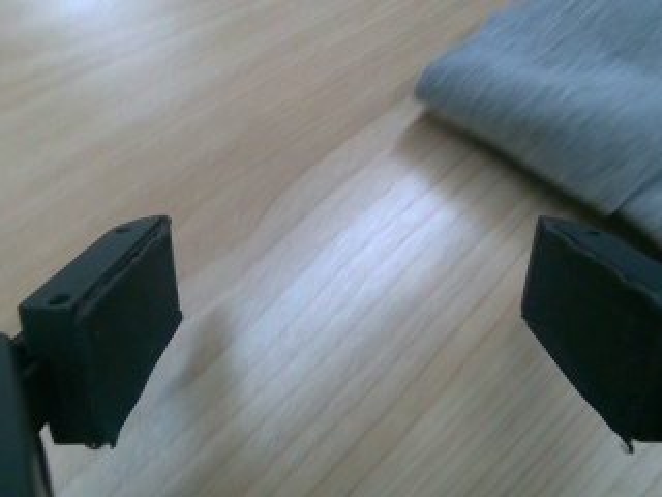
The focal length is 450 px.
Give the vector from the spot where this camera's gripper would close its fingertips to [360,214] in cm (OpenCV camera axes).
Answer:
(0.6, -0.6, 2.7)

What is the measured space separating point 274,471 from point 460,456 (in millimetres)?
44

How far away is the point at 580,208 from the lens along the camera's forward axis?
137mm

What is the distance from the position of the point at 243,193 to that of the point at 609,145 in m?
0.100

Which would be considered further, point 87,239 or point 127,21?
point 127,21

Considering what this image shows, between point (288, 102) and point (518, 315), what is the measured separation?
99 mm

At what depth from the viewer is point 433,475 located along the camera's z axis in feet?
0.345

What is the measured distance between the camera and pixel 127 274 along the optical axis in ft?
0.257

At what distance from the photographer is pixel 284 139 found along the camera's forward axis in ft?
0.481

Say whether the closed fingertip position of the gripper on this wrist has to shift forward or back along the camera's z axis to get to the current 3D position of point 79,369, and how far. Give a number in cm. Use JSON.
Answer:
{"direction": "back", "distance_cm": 4.1}

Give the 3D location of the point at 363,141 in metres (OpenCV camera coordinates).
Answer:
(0.010, -0.035, 0.147)

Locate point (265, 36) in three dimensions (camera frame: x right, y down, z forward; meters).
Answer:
(-0.025, -0.080, 0.168)

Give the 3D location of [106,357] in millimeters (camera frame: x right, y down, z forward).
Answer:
(-36, 18, 72)

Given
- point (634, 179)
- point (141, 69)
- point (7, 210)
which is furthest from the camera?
point (141, 69)

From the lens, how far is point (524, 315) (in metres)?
0.110

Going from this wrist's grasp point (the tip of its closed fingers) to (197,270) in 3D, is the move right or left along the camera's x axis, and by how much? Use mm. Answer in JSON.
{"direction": "left", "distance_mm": 40}

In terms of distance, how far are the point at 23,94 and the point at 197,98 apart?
0.061 metres

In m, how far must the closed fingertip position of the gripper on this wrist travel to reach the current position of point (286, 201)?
0.034

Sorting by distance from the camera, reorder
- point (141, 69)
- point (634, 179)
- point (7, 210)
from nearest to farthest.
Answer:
point (634, 179) → point (7, 210) → point (141, 69)

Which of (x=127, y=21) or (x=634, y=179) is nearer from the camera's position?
(x=634, y=179)

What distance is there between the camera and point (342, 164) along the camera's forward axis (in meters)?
0.143

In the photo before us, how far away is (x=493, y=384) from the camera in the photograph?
11.4 centimetres

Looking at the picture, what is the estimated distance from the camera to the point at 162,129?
0.484ft

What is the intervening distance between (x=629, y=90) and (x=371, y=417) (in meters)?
0.106

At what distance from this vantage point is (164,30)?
0.168m
